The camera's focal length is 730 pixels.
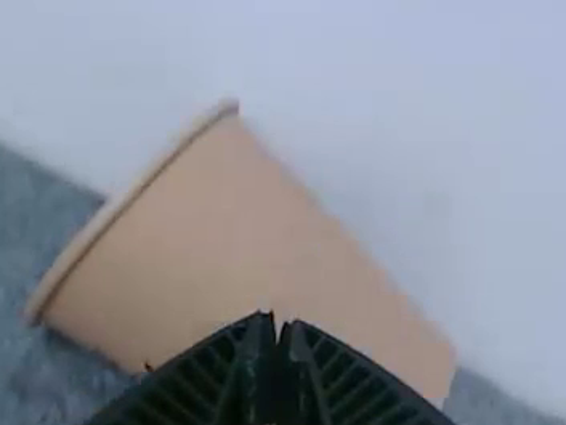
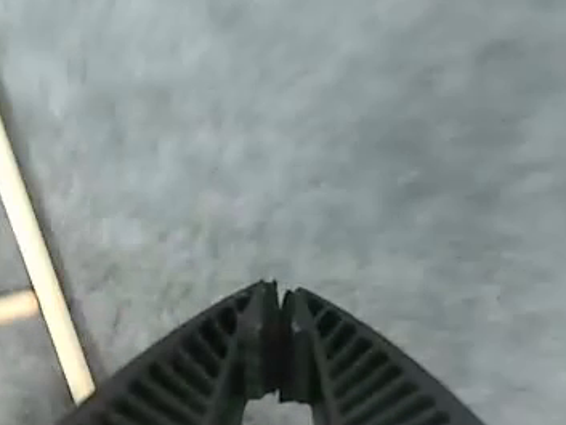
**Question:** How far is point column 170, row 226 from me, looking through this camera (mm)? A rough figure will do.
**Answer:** 201 mm

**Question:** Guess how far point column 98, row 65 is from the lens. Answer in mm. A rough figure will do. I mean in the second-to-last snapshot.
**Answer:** 229 mm

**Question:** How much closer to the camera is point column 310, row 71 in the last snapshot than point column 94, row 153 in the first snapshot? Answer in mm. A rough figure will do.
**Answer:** 33 mm

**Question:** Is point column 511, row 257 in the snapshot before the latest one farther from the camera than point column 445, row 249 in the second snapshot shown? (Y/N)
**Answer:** Y

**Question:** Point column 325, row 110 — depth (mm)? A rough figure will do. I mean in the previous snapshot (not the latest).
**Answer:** 232 mm

